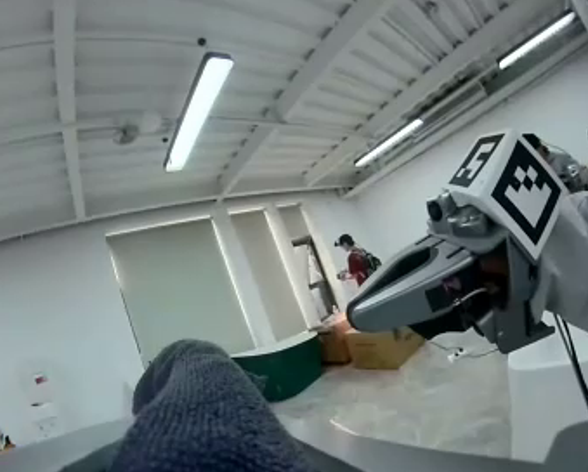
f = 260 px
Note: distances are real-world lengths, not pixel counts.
A straight line from pixel (30,363) to pixel (16,141) would be 197 centimetres long.
In this image, the depth of pixel (287,242) is roughly 428 centimetres.
The camera depth at pixel (125,285) is 249 centimetres.
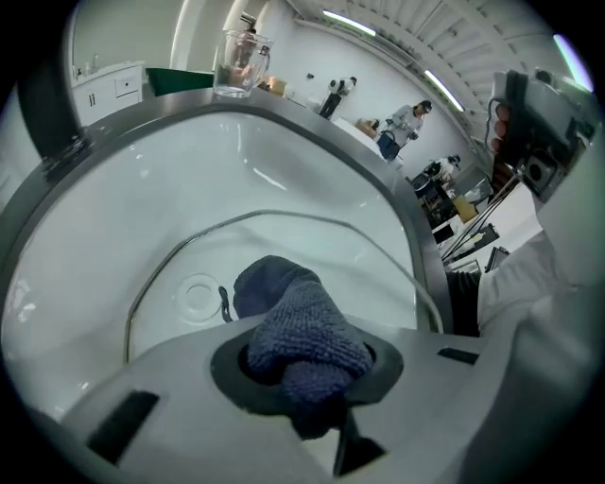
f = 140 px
In this image, the depth of pixel (272,115) is roughly 18 centimetres.
The camera depth at pixel (275,116) is 18 centimetres.
